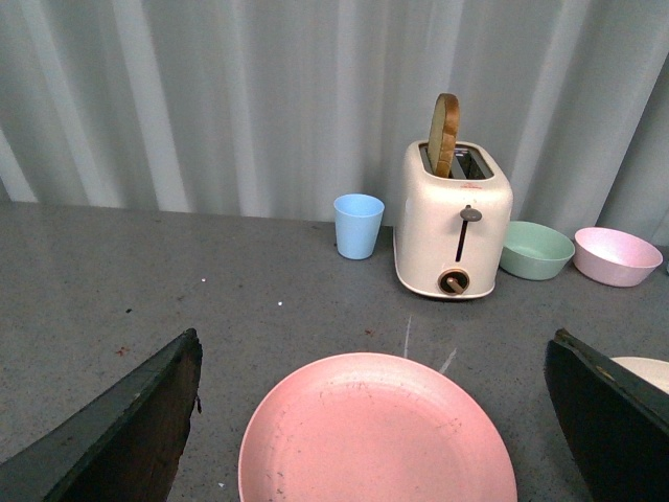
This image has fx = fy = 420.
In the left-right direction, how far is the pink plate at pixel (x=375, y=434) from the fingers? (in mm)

Right 31 millimetres.

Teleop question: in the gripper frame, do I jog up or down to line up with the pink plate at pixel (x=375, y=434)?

Down.

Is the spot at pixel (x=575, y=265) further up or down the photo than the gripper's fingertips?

Up.

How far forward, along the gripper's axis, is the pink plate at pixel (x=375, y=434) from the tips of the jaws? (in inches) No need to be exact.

7 inches.

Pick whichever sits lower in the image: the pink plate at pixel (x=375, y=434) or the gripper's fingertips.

The pink plate at pixel (x=375, y=434).

